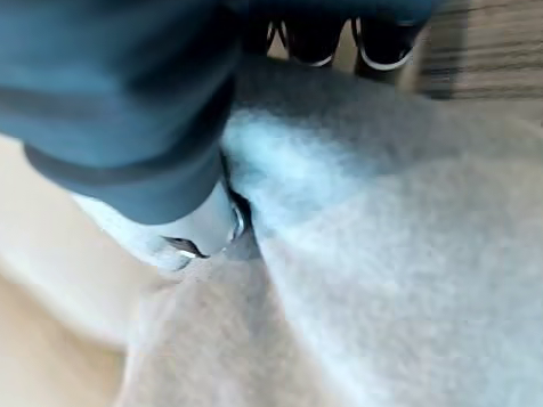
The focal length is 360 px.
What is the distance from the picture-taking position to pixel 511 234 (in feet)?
0.364

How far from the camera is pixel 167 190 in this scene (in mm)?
70

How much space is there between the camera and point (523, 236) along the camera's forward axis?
11.1cm

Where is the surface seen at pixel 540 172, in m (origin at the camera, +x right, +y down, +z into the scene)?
(0.073, -0.008, 0.107)

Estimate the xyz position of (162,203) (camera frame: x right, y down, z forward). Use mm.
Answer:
(-23, 0, 75)

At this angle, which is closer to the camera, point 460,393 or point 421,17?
point 421,17

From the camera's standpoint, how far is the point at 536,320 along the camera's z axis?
113mm

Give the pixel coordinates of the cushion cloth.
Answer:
(397, 262)

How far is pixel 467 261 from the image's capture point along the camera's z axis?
4.56 inches

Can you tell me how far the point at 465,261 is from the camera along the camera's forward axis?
116mm

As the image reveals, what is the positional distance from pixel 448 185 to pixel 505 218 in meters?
0.022

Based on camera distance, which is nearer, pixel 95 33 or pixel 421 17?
pixel 95 33

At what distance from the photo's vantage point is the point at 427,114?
0.098m

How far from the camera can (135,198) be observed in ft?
0.231

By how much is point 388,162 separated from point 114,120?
0.074 metres

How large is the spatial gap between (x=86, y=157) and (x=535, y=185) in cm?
11.5

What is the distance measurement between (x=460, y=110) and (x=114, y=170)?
0.290ft

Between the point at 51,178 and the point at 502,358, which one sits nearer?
the point at 51,178
